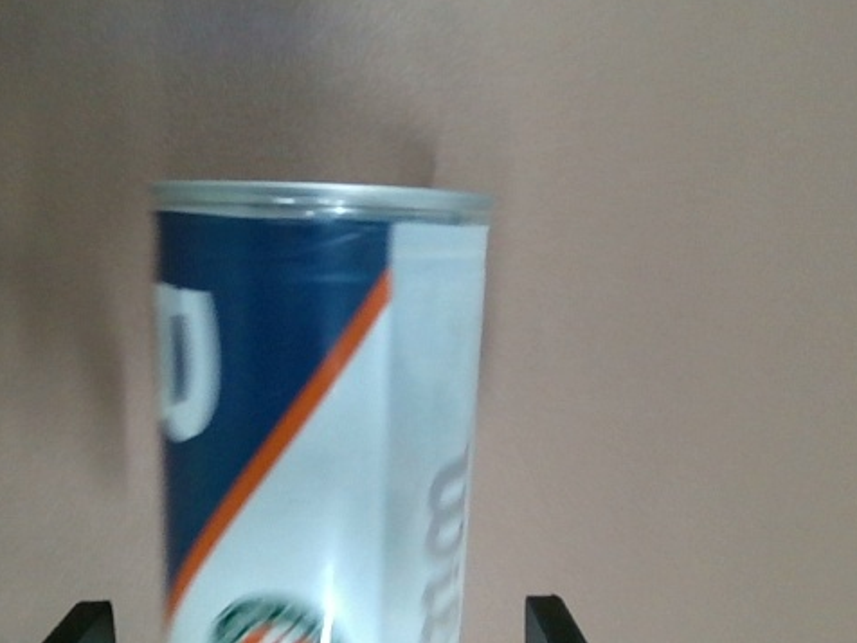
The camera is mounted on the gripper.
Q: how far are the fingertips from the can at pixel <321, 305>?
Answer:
Measured at the fingertips, my distance to the can at pixel <321, 305> is 3.3 inches.
